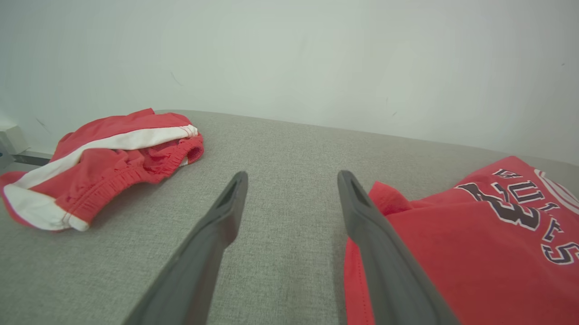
- whether the spot at (425,102) is farther from the viewer than the spot at (269,211)
(yes/no)
- Yes
- How far does the spot at (131,287) lie from the point of view of this shot in centimeters?
- Looking through the camera, the spot at (131,287) is about 15.5 centimeters away.
- How far apart are the spot at (294,81) and the spot at (269,211) in real space, point to point in centimeters?
- The 3D distance between the spot at (294,81) and the spot at (269,211) comes to 42.7 centimeters.
